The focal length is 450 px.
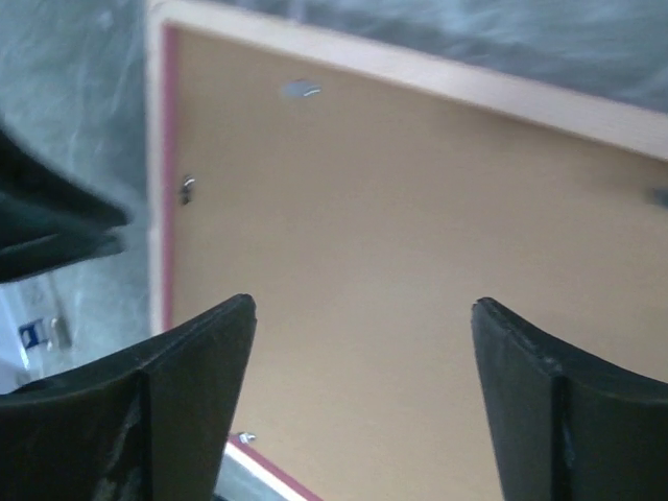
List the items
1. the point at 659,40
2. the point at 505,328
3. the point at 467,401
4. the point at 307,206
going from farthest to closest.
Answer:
the point at 307,206, the point at 467,401, the point at 659,40, the point at 505,328

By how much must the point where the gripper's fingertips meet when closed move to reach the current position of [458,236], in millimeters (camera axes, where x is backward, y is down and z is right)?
(-85, -25, 56)

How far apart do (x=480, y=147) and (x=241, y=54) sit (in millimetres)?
162

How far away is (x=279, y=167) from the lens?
292 mm

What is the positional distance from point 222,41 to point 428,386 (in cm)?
24.9

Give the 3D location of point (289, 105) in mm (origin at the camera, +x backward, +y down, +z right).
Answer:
(-273, -86, -26)

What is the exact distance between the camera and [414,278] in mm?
257

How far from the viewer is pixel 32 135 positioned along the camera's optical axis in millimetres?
459

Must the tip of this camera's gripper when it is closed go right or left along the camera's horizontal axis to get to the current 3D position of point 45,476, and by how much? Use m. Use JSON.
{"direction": "left", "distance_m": 0.047}

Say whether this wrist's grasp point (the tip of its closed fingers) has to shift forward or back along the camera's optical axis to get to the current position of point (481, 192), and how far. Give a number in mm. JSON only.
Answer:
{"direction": "forward", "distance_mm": 70}

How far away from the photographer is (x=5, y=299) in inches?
19.72

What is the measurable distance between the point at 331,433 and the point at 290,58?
0.254 meters

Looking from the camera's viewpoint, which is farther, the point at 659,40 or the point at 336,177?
the point at 336,177

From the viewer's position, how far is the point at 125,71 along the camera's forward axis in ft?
1.156

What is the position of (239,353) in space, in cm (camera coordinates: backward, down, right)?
(-13.7, 3.0, -2.8)

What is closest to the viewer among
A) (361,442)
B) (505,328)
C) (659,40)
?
(505,328)

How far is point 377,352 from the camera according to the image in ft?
0.947

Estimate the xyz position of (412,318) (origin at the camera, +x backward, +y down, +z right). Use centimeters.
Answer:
(-26.6, 4.1, 4.7)

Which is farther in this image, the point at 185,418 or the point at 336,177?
the point at 336,177

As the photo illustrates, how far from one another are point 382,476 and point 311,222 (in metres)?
0.183

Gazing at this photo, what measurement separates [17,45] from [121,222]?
0.691 feet

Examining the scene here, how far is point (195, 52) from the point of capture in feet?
1.001

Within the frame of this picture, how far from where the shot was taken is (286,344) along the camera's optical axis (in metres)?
0.335

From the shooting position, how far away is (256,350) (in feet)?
1.168

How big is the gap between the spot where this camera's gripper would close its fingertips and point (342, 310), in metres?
0.148

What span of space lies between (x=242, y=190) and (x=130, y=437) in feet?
0.817

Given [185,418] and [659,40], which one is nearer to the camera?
[185,418]
